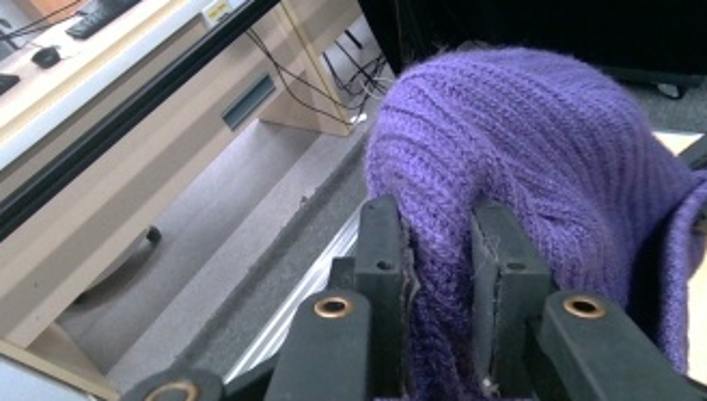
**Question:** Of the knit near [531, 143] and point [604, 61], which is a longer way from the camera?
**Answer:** Point [604, 61]

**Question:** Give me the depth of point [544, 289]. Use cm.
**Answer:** 7.6 cm

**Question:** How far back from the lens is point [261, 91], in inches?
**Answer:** 57.4 in

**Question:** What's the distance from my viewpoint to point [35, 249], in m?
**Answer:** 1.123 m

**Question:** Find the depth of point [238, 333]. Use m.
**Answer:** 1.327 m

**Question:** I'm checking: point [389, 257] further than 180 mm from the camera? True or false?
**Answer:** False

